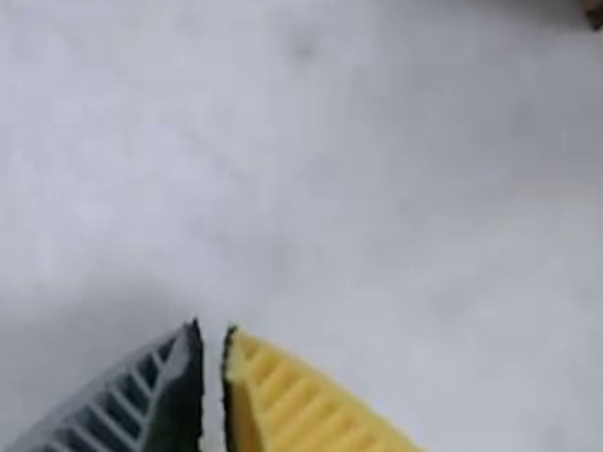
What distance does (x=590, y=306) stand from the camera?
151 millimetres

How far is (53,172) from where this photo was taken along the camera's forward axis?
0.165 metres

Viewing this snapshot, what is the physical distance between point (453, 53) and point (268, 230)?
0.048 m

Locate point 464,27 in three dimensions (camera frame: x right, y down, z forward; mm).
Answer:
(30, -37, 160)

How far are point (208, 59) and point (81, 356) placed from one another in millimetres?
62

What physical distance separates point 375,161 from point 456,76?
0.022m

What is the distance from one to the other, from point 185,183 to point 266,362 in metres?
0.052

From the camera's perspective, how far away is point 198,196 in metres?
0.161

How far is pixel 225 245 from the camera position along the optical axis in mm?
160

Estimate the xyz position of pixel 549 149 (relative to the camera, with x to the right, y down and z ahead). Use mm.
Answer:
(44, -14, 155)

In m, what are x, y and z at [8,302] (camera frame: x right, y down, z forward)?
(-0.057, 0.015, 0.163)

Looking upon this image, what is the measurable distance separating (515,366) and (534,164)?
1.42 inches

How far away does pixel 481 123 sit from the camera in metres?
0.157

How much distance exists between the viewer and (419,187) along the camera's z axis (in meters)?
0.157

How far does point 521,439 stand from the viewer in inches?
5.88

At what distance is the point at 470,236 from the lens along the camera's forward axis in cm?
15.5

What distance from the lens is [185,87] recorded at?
0.539 feet
